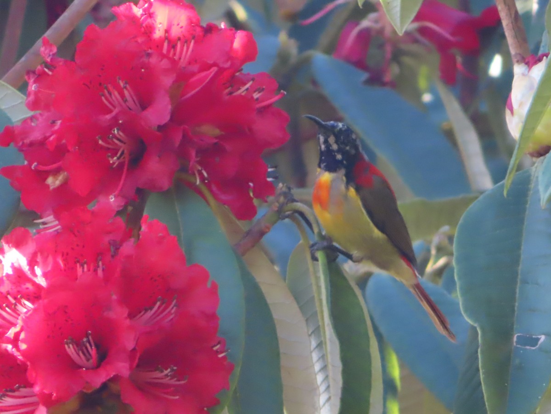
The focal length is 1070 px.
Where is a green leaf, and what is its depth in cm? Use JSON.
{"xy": [394, 129], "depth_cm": 46.7}
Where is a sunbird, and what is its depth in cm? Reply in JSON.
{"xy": [364, 212], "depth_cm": 46.8}
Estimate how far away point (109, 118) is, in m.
0.286
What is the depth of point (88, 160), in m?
0.288
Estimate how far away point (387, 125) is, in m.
0.468
